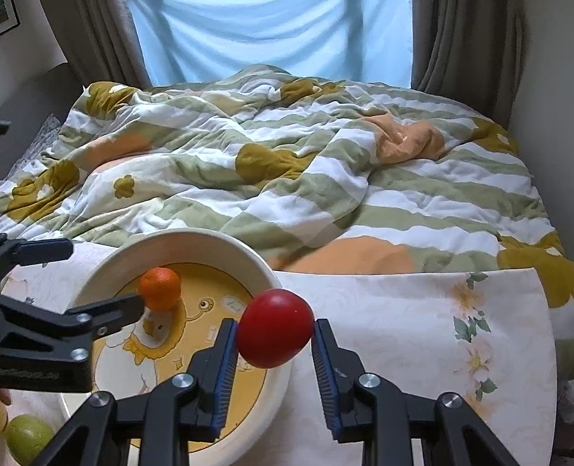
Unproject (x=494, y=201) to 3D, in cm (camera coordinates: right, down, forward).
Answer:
(46.1, -8.0, 49.6)

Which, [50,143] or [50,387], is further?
[50,143]

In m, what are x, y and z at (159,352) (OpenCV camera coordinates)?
(-0.098, 0.091, 0.187)

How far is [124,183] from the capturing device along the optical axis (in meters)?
0.610

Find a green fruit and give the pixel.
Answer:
(28, 441)

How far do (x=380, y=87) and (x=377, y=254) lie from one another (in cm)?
78.8

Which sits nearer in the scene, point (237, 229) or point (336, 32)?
point (237, 229)

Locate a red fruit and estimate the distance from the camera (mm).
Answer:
(275, 327), 100 mm

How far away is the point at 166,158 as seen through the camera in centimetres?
62.8

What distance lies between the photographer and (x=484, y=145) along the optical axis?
2.078 feet

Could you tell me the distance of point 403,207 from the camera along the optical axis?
0.532 m

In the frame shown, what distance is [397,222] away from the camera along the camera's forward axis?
1.619ft

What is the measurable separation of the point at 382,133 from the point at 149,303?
0.614 meters

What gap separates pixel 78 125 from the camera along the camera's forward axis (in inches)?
31.19

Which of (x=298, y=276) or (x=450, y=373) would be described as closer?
(x=450, y=373)

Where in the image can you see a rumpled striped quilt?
(295, 173)

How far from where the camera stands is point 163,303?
0.196 meters

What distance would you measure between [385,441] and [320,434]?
130 millimetres

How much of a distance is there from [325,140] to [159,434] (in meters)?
0.682

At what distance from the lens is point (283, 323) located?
0.101m
